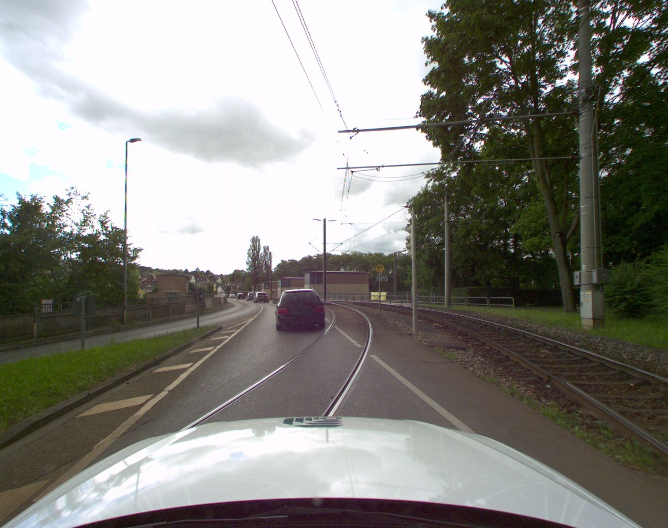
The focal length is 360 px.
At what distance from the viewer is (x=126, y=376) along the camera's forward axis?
5907mm

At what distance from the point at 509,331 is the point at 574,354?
166 inches

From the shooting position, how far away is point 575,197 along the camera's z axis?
1653cm

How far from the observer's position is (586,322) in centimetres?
1322

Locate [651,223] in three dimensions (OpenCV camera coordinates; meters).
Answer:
(15.11, -1.86, 18.52)

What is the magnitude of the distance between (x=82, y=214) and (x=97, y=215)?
146cm

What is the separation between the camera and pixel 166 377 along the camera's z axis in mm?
6133

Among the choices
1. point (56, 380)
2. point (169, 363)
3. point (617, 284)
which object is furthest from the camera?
point (617, 284)

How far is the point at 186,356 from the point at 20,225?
1164 cm

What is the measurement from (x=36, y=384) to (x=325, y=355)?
524 centimetres

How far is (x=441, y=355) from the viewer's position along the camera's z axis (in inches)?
300

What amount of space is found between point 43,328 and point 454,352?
46.2ft

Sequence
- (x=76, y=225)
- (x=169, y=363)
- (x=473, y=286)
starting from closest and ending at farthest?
(x=169, y=363) < (x=76, y=225) < (x=473, y=286)

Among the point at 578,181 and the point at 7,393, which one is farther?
the point at 578,181

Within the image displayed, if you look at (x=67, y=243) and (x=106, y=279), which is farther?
(x=106, y=279)

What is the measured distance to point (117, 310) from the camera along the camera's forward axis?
16.1m

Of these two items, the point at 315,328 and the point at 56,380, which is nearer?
the point at 56,380

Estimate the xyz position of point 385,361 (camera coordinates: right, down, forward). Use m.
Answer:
(0.98, 1.91, 7.06)

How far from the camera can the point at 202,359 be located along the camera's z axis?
26.2 ft

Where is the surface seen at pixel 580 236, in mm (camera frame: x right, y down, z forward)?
(10282, -1083, 15948)

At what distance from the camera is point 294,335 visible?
38.2 ft

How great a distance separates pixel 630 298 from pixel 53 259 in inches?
879

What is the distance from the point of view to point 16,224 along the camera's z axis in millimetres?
13825
